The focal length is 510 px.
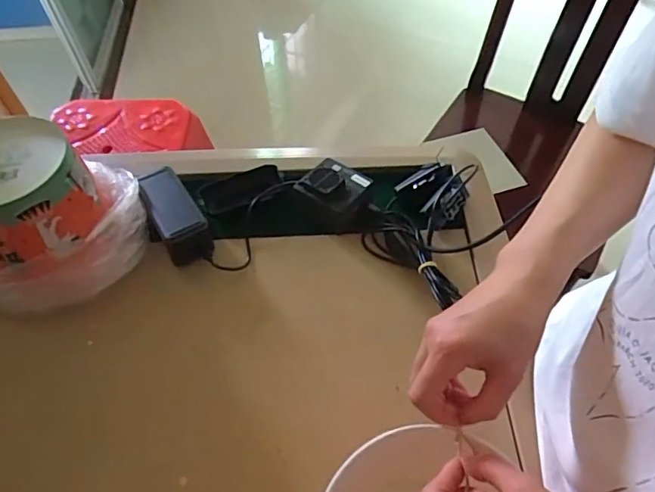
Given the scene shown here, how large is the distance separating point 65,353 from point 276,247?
0.262m

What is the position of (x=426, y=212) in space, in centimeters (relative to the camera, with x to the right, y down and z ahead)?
(12.1, -4.1, 61.9)

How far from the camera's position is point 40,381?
539 millimetres

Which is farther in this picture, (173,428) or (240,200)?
(240,200)

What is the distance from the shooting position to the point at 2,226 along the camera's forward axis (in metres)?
0.497

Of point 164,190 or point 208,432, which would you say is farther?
point 164,190

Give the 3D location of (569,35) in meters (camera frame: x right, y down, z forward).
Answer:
(0.526, -0.457, 1.104)

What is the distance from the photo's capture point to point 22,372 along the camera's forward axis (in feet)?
1.783

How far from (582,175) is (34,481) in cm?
54.9

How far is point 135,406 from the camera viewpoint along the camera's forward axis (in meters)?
0.526

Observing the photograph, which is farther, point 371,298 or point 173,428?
point 371,298

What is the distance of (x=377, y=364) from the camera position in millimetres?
554

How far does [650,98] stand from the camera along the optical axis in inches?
12.79

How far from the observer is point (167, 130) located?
100.3 centimetres

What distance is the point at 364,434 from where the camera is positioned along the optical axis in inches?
20.52

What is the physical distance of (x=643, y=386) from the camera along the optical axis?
301 millimetres

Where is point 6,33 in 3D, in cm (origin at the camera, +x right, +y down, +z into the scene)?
(-137.4, -90.8, 216.9)

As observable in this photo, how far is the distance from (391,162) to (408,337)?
0.851 ft

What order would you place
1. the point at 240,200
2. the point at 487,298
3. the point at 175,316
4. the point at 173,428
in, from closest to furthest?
the point at 487,298 → the point at 173,428 → the point at 175,316 → the point at 240,200

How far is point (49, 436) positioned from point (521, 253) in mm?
478

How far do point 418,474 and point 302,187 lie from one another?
34.3 cm

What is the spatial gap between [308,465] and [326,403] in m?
0.065

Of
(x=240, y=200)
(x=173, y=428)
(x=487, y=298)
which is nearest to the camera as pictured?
(x=487, y=298)
